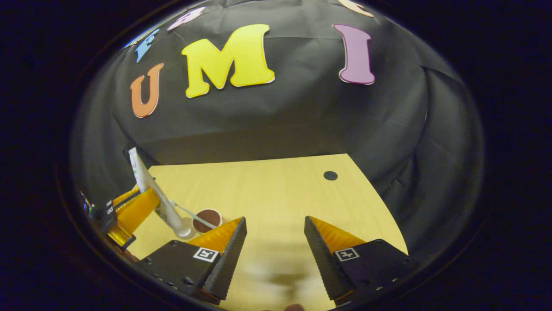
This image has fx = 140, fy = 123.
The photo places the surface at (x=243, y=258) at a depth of 26.1 centimeters.
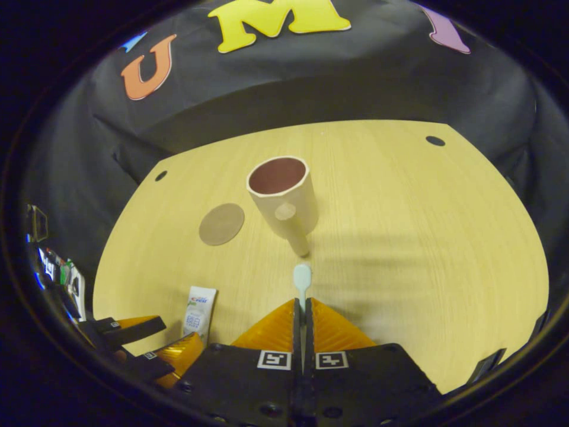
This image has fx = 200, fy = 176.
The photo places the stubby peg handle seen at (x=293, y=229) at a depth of 20.1 centimeters.
